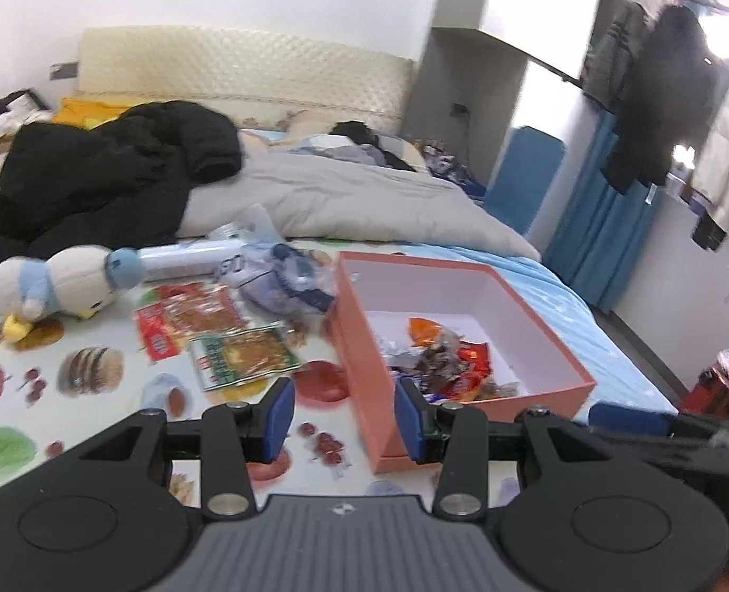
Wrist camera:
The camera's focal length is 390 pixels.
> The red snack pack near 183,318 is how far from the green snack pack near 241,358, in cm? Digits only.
11
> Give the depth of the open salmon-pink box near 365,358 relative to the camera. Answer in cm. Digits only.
48
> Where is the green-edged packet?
It is lying on the printed tablecloth, beside the open box.
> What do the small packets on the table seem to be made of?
Thin plastic film
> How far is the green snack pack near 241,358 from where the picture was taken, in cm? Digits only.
53
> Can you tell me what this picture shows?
A dark robot gripper faces a table with a food-print cloth holding packets, a plush toy, a white roll and an open pink box, with a bed and hanging clothes behind it.
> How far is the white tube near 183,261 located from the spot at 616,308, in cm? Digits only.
251
